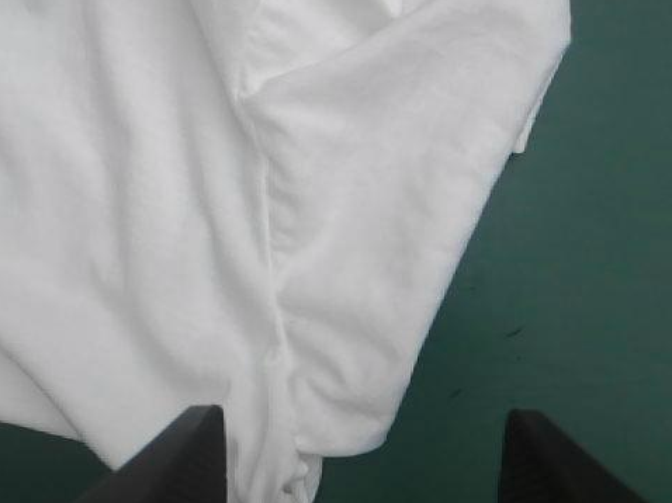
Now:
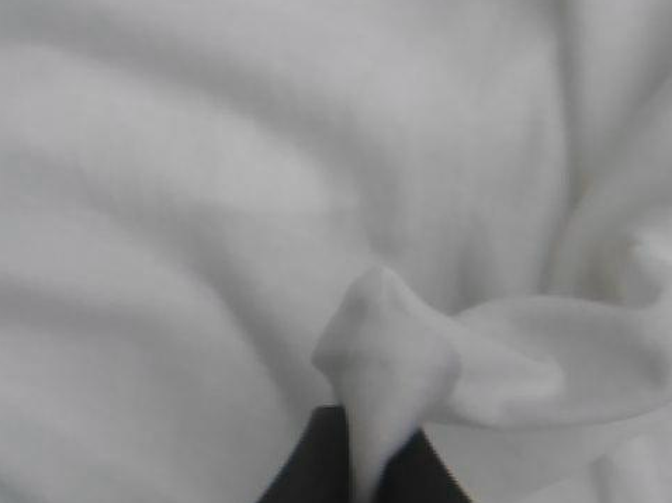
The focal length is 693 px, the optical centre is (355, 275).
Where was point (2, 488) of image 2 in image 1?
out of view
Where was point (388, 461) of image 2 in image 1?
on the gripper
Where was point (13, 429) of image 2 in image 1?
out of view
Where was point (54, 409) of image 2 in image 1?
out of view
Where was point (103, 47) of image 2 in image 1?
out of view
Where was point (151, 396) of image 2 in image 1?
out of view
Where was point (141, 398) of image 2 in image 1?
out of view
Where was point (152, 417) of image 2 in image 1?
out of view
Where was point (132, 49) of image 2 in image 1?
out of view
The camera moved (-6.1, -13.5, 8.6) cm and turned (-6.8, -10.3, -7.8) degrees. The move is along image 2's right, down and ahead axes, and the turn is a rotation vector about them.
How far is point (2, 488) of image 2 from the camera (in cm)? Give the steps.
In image 1: out of view, so can't triangulate
Estimated depth ≈ 21.1 cm
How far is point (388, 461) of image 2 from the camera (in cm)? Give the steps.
In image 1: it moves with the camera, so can't triangulate
Estimated depth ≈ 9.8 cm
